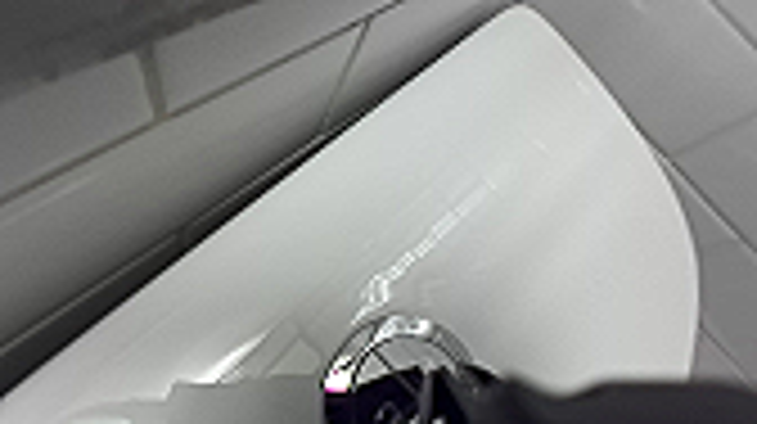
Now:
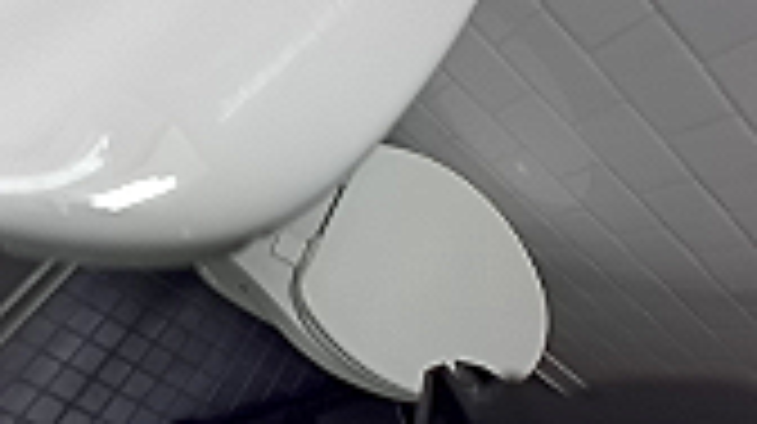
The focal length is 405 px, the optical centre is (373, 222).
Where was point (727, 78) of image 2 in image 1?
out of view
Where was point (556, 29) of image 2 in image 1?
[721, 361]
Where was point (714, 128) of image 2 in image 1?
out of view
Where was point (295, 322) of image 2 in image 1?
out of view
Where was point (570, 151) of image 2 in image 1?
out of view
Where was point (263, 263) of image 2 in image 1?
out of view
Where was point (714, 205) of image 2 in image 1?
out of view
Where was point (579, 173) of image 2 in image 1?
out of view
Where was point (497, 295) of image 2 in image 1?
out of view
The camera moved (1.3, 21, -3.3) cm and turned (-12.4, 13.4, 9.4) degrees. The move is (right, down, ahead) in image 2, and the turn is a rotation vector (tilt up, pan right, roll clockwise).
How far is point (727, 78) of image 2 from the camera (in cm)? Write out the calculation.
In image 1: out of view, so can't triangulate
Depth by eye ~ 41.3 cm
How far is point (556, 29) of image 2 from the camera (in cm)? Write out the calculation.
In image 1: (721, 361)
Lens distortion: small
Without the rotation = (721, 361) rotated by (12.4, -13.4, -9.4) degrees = (582, 215)
Disparity in y = 215 - 29 = 186 px
Pixels from centre = 215 - 222 = -7 px
Depth = (focal length * move down - pixels from centre * move ahead) / disparity = (405 * 21 - (-7) * (-3.3)) / 186 = (8505 - 23.1) / 186 = 8481.9 / 186 = 45.6 cm
